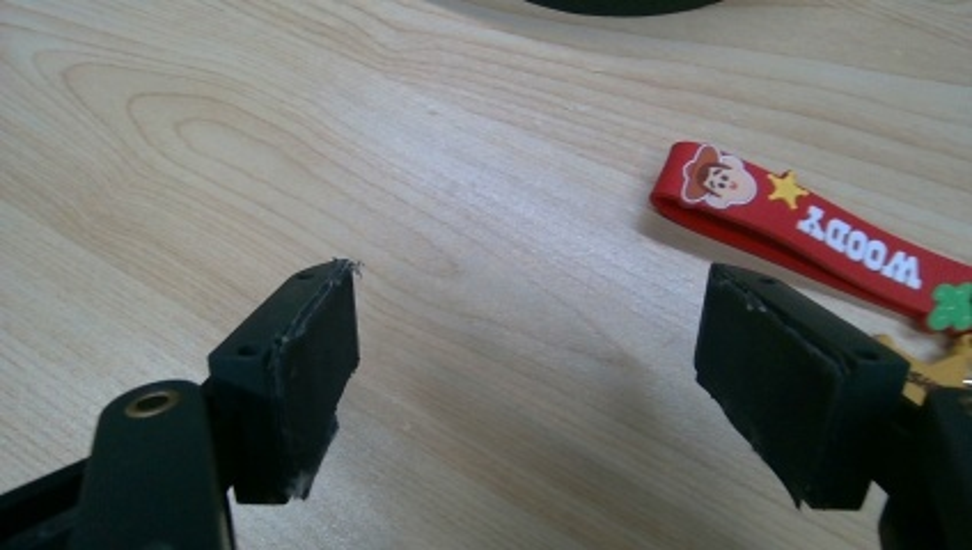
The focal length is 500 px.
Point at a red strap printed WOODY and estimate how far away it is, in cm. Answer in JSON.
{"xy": [741, 202], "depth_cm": 11.9}
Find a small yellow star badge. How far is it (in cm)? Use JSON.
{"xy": [787, 191], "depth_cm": 12.1}
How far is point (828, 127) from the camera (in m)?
0.14
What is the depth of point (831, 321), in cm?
7.3
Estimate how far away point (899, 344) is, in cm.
11.9
